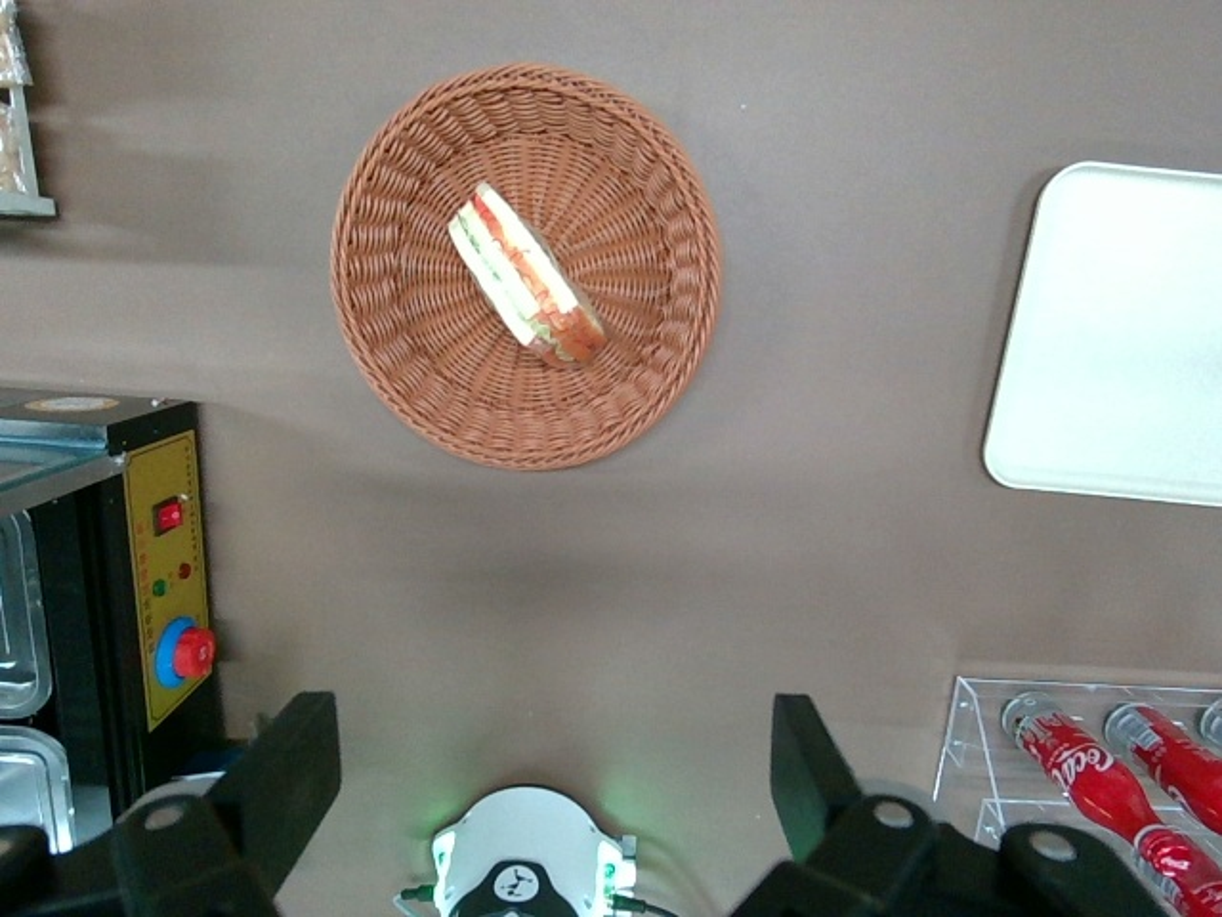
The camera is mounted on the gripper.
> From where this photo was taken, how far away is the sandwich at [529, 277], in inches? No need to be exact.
20 in
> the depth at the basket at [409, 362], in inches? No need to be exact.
24 in
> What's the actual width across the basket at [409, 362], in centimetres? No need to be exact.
29 cm
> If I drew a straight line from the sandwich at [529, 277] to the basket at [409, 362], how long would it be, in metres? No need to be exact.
0.15 m
